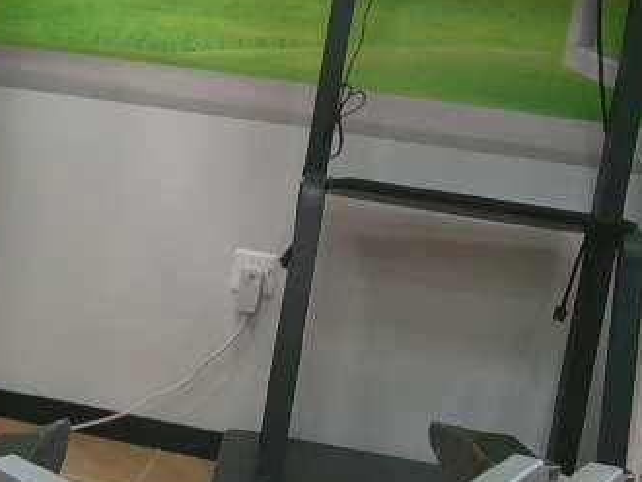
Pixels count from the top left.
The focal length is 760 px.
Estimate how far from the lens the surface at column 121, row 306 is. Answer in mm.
about 1531 millimetres
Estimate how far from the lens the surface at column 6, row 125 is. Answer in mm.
about 1517 millimetres
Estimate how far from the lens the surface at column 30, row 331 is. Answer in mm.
about 1531 millimetres
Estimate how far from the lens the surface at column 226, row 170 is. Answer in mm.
about 1523 millimetres
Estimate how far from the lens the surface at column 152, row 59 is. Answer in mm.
about 1516 millimetres
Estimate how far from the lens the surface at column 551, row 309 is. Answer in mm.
about 1537 millimetres
